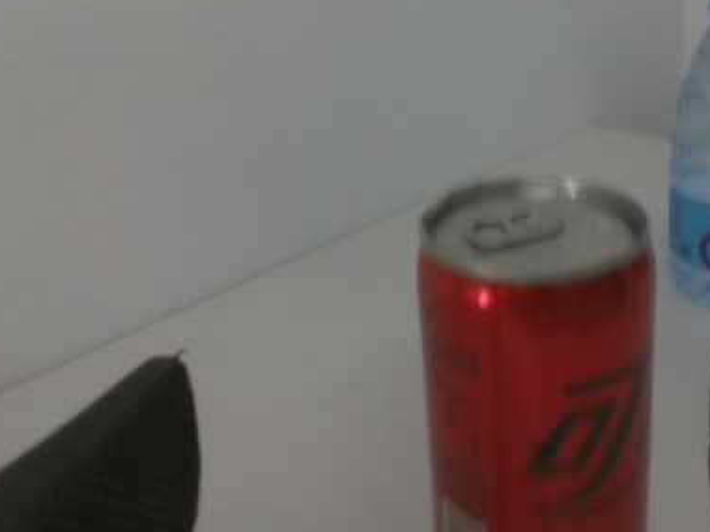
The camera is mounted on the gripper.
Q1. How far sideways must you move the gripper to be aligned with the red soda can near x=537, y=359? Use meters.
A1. 0.024 m right

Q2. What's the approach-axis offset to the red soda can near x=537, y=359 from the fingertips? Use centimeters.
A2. 8.4 cm

